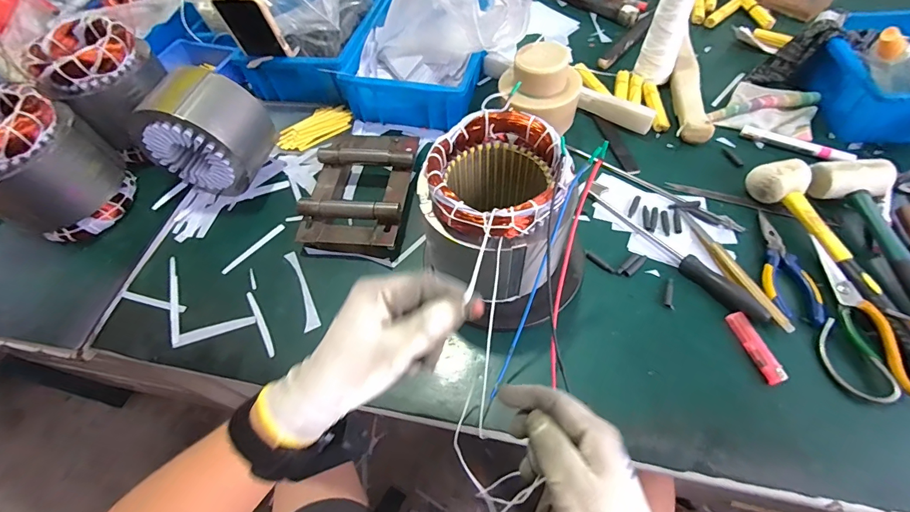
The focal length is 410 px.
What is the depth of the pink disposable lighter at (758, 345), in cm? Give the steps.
Edge pixels: (732, 312), (780, 384)
Physical size across the view ≈ 9.2 cm
Size in the image = √((780 − 732)² + (384 − 312)²) = 87 px
Distance from the camera = focal length × physical size / size in the image = 410 × 9.2 / 87 = 43.4 cm
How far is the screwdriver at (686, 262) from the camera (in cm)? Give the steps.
Edge pixels: (589, 195), (769, 320)
Physical size across the view ≈ 26.9 cm
Size in the image = √((769 − 589)² + (320 − 195)²) = 219 px
Distance from the camera = focal length × physical size / size in the image = 410 × 26.9 / 219 = 50.4 cm
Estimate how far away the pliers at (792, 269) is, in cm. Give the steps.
Edge pixels: (759, 225), (827, 316)
Physical size across the view ≈ 13.5 cm
Size in the image = √((827 − 759)² + (316 − 225)²) = 114 px
Distance from the camera = focal length × physical size / size in the image = 410 × 13.5 / 114 = 48.6 cm
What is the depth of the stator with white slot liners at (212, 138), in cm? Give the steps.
Edge pixels: (149, 93), (260, 168)
Physical size across the view ≈ 18.6 cm
Size in the image = √((260 − 149)² + (168 − 93)²) = 134 px
Distance from the camera = focal length × physical size / size in the image = 410 × 18.6 / 134 = 56.9 cm
